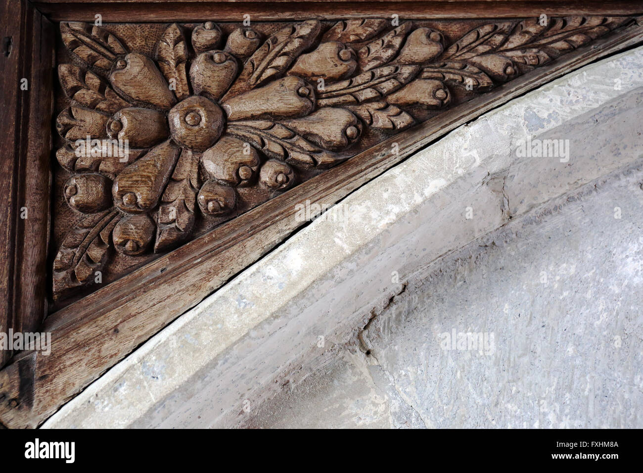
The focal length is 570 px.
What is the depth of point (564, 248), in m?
0.501
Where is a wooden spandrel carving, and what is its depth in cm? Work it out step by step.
Pixel: (249, 117)
Opposite edges: (56, 179), (623, 17)
Apparent span = √((623 − 56)² + (179 − 17)²) = 590 px
True span ≈ 48.4 cm
Depth = focal length × true span / apparent span = 570 × 48.4 / 590 = 46.8 cm
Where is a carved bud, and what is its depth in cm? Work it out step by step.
Pixel: (273, 100)
Opposite edges: (224, 109), (314, 93)
Apparent span = √((314 − 224)² + (109 − 93)²) = 91 px
True span ≈ 7.5 cm
Depth = focal length × true span / apparent span = 570 × 7.5 / 91 = 47.0 cm
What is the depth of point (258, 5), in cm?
48.0
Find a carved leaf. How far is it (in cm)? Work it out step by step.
Pixel: (555, 37)
Opposite edges: (498, 51), (627, 18)
Apparent span = √((627 − 498)² + (51 − 18)²) = 133 px
True span ≈ 11.6 cm
Depth = focal length × true span / apparent span = 570 × 11.6 / 133 = 49.7 cm
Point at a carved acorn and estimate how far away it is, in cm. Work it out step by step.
Pixel: (422, 94)
Opposite edges: (387, 97), (450, 93)
Apparent span = √((450 − 387)² + (97 − 93)²) = 63 px
True span ≈ 5.3 cm
Depth = focal length × true span / apparent span = 570 × 5.3 / 63 = 48.0 cm
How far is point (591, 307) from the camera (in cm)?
49.5
